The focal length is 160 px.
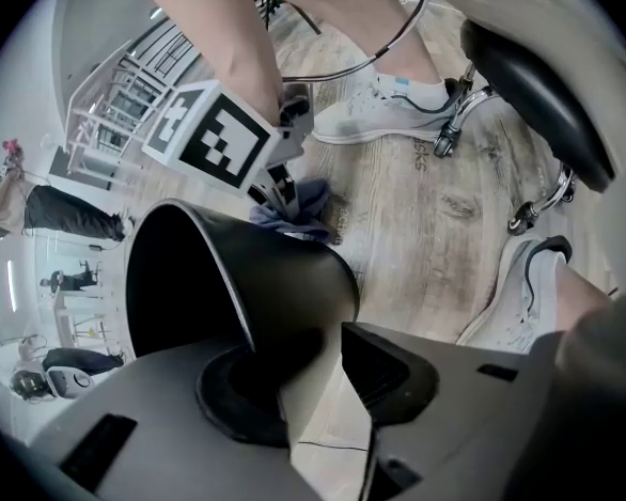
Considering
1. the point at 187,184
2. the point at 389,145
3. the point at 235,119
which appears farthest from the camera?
the point at 187,184

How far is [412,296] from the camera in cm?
24.5

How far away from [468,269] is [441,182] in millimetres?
165

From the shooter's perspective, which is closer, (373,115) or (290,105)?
(290,105)

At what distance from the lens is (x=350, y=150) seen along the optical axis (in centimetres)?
30.1

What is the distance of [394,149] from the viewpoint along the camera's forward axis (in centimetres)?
26.8

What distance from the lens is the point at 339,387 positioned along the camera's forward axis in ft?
0.910

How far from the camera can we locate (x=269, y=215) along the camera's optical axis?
0.213 metres

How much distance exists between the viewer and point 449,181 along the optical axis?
0.228 meters

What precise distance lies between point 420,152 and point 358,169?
0.429 ft

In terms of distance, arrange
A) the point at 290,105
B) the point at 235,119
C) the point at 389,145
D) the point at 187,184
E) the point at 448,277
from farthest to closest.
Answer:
the point at 187,184 > the point at 389,145 > the point at 448,277 > the point at 290,105 > the point at 235,119

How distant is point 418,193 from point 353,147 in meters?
0.165

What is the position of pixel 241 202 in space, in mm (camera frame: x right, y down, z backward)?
(-186, -125, -395)

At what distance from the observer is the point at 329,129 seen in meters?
0.296

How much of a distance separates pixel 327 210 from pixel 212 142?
247mm

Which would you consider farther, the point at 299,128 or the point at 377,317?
the point at 377,317

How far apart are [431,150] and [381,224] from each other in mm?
189

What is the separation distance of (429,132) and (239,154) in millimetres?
331

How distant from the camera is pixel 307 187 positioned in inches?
10.22

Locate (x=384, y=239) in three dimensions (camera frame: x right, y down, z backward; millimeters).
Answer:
(125, -19, -270)

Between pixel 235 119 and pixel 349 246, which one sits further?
pixel 349 246

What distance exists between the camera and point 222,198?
0.427m

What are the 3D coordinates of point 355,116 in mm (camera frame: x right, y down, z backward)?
(79, -255, -248)
